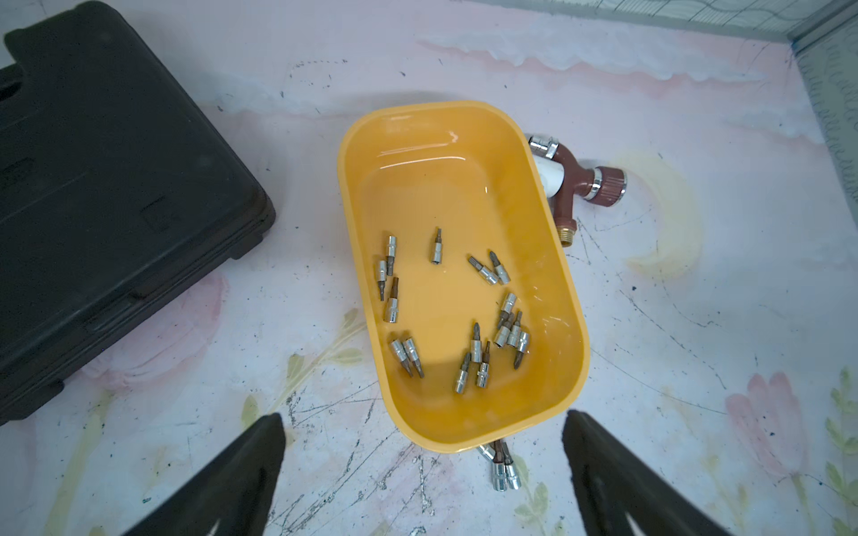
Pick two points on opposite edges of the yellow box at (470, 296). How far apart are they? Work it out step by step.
Actual span ≈ 24.4 cm
Opposite edges: (431, 104), (499, 438)
Span in pixels = √((499 − 431)² + (438 − 104)²) = 341 px
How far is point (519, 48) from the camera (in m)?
0.369
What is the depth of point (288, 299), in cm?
26.0
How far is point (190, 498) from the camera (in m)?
0.064
